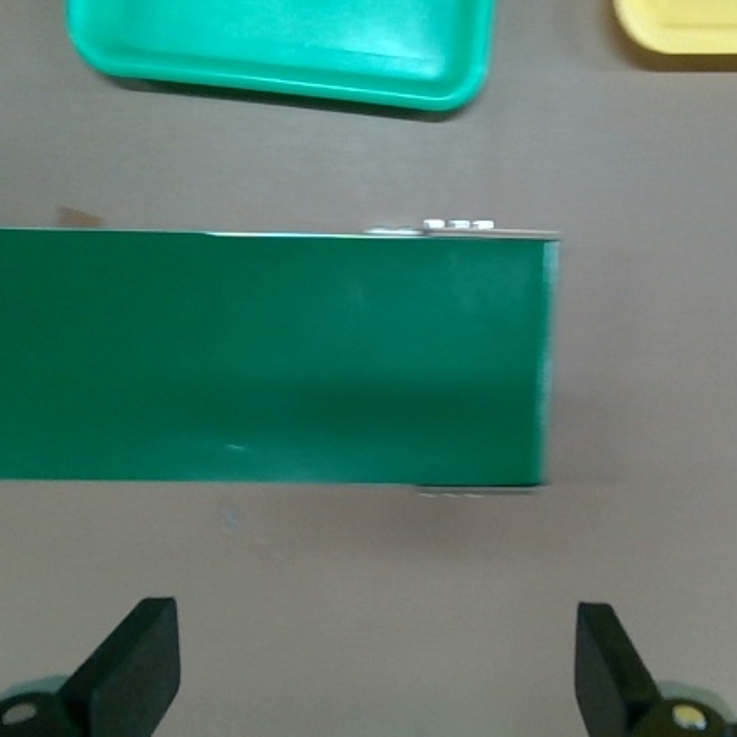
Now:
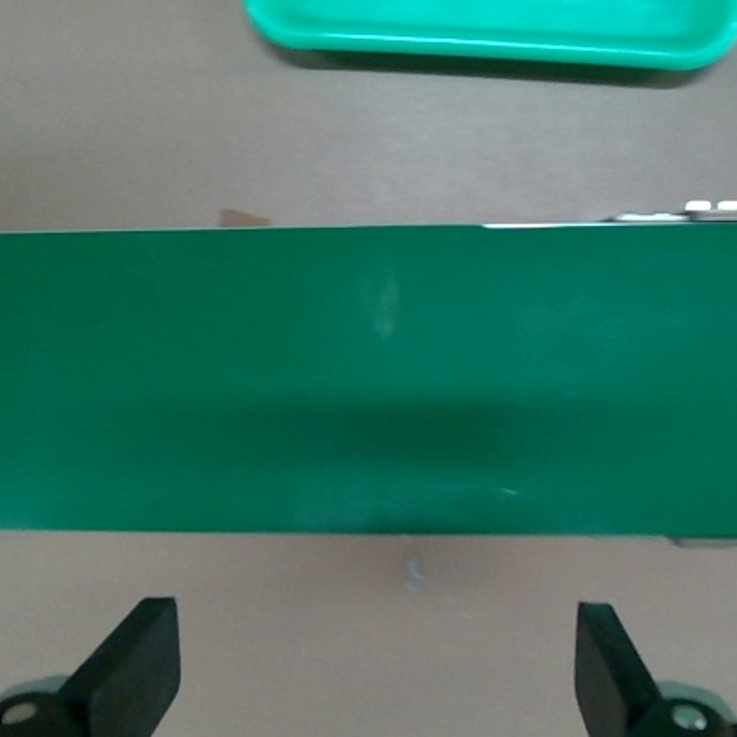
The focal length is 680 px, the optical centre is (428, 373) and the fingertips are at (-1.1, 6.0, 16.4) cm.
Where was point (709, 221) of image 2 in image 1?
[440, 236]
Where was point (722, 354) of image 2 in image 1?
[452, 342]
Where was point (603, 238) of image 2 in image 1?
[358, 248]
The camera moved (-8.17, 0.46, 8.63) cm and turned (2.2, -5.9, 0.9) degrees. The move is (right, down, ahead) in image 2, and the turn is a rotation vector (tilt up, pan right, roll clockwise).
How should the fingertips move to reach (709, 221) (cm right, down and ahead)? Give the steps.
In image 1: (440, 236)
Lens distortion: small
Corrected for the turn = (440, 236) rotated by (-2.2, 5.9, -0.9) degrees = (508, 261)
Shift in x = 508 - 709 = -201 px
Pixels from centre = 508 - 428 = 80 px
Depth = (focal length * move right - pixels from centre * move ahead) / shift = (680 * (-8.17) - 80 * 8.63) / (-201) = (-5555.6 - 690.4) / (-201) = -6246 / (-201) = 31.1 cm
Right of the camera ≈ 13.0 cm
Down from the camera ≈ -7.0 cm
Offset = (right, down, depth) - fingertips = (13.0, -7.0, 31.1) - (-1.1, 6.0, 16.4) = (14.1, -13.0, 14.7) cm
Is that point where the fingertips would close? no
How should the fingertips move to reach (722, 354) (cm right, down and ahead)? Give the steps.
In image 1: (452, 342)
Lens distortion: small
Corrected for the turn = (452, 342) rotated by (-2.2, 5.9, -0.9) degrees = (522, 367)
Shift in x = 522 - 722 = -200 px
Pixels from centre = 522 - 428 = 94 px
Depth = (focal length * move right - pixels from centre * move ahead) / shift = (680 * (-8.17) - 94 * 8.63) / (-200) = (-5555.6 - 811.22) / (-200) = -6366.82 / (-200) = 31.8 cm
Right of the camera = (x - centre x) * depth / focal length = (722 - 428) * 31.8 / 680 = 13.7 cm
Down from the camera = (y - centre y) * depth / focal length = (354 - 373) * 31.8 / 680 = -0.9 cm
Offset = (right, down, depth) - fingertips = (13.7, -0.9, 31.8) - (-1.1, 6.0, 16.4) = (14.8, -6.9, 15.4) cm
Is that point where the fingertips would close? no
